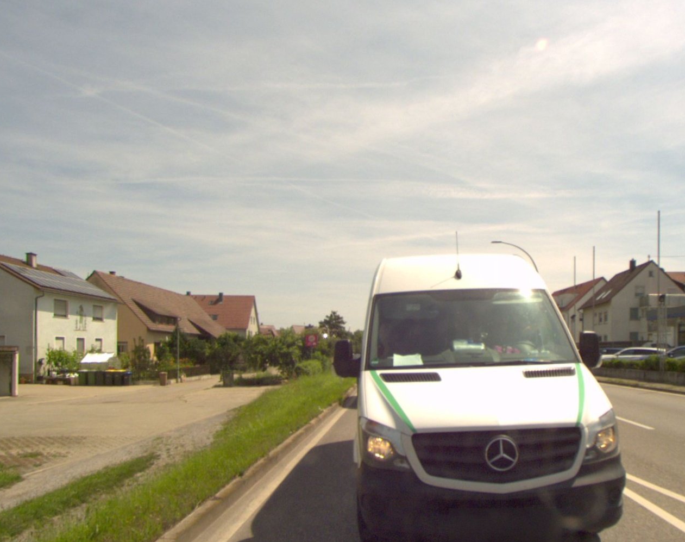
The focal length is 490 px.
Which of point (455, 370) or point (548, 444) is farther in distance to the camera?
point (455, 370)

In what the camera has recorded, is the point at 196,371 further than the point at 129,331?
No

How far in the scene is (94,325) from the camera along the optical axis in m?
43.6

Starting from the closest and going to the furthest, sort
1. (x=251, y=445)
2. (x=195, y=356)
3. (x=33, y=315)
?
(x=251, y=445)
(x=33, y=315)
(x=195, y=356)

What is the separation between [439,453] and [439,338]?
2372 millimetres

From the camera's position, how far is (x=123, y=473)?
8.54 m

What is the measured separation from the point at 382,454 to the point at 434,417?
1.46 feet

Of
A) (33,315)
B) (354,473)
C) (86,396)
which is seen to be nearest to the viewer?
(354,473)

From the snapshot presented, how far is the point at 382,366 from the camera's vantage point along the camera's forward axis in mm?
4744

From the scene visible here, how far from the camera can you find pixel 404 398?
359cm

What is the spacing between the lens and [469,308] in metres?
4.36

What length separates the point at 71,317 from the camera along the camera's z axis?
40793 mm

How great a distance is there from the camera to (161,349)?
51389mm

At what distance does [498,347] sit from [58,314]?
41.3 m

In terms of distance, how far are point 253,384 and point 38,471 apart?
23.3 metres

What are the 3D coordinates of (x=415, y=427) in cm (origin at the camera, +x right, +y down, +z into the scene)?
(50, 104, 317)

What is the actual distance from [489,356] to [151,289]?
2492 inches

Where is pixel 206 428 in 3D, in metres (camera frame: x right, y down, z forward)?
(-3.79, 4.50, 14.18)

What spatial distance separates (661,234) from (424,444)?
21.5 m

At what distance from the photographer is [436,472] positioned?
2874 millimetres

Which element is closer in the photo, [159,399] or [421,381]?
[421,381]

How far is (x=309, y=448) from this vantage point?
26.9ft

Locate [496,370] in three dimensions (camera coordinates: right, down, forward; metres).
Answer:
(1.33, 0.83, 3.99)
